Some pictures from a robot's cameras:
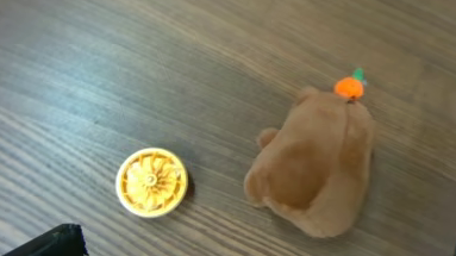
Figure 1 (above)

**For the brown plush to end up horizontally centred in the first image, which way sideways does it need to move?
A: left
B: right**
A

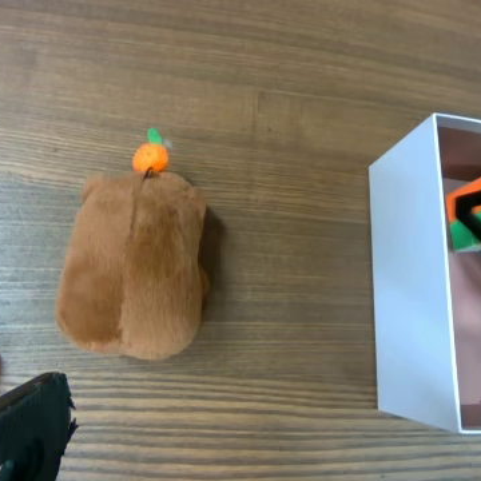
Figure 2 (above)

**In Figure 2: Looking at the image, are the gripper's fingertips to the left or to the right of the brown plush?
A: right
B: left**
A

